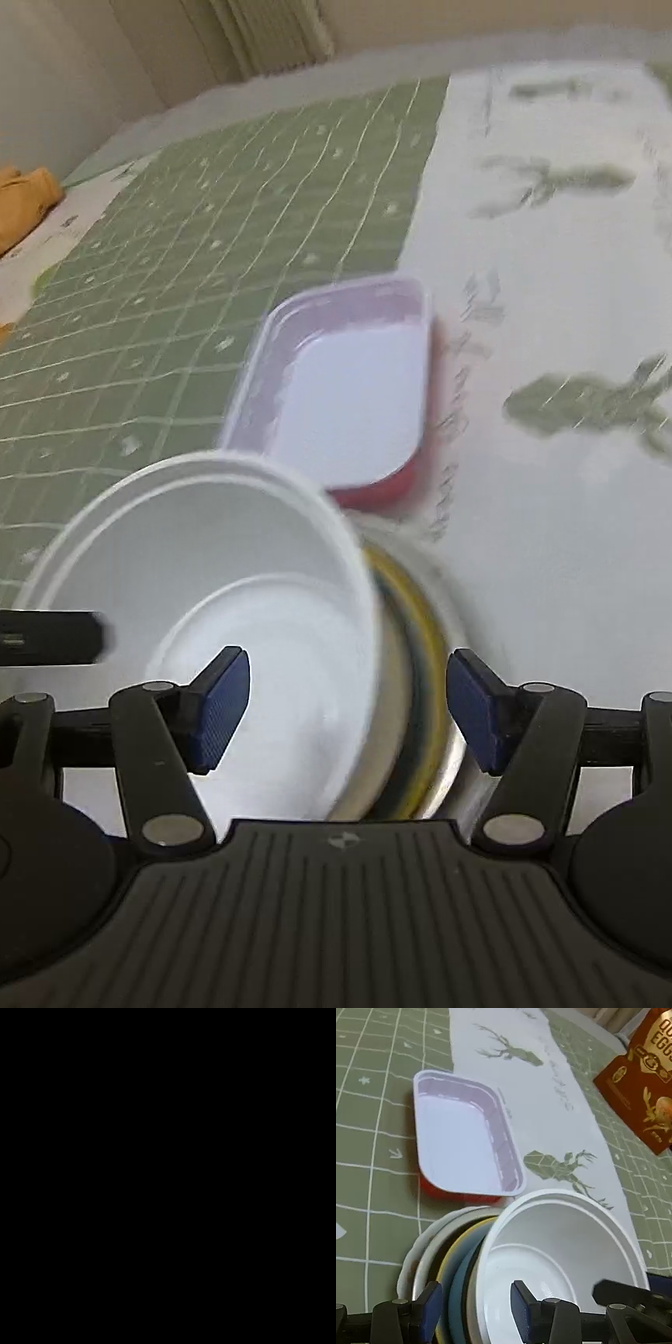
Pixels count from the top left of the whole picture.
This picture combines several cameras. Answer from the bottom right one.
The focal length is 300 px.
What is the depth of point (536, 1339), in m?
0.10
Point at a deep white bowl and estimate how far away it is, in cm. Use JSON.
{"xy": [554, 1248], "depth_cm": 20.5}
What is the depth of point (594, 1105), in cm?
57.5
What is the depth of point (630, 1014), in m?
1.49
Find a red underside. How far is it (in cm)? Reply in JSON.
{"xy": [455, 1196], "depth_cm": 28.9}
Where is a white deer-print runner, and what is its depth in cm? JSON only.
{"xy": [535, 1084], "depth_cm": 49.6}
